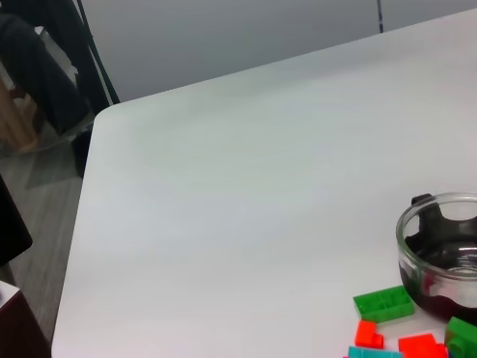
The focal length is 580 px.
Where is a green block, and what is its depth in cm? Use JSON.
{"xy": [384, 305], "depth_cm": 34.9}
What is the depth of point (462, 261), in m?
0.366
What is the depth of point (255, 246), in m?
0.431
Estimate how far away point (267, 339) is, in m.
0.359
